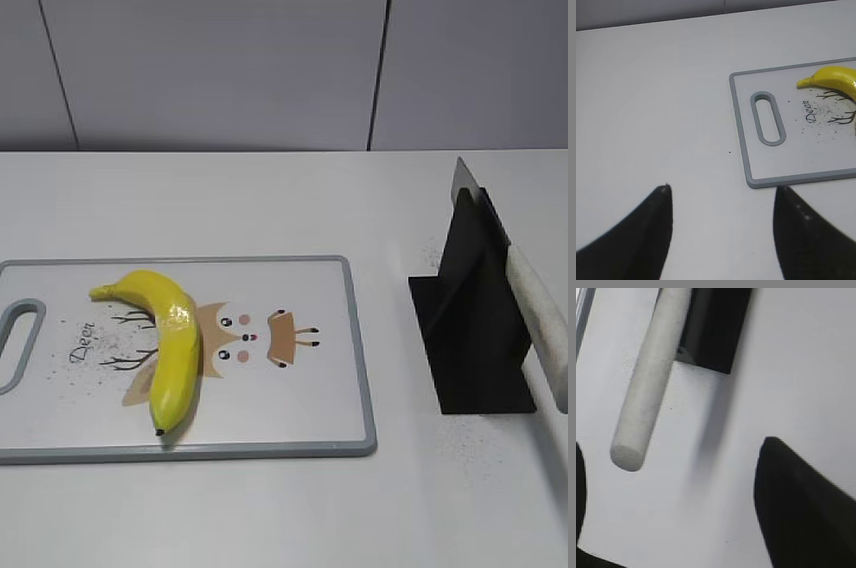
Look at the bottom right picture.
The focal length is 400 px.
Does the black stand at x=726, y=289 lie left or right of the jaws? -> right
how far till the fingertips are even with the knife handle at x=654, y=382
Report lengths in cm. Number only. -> 8.4
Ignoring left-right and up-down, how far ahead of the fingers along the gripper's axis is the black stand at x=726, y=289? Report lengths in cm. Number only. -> 24.2
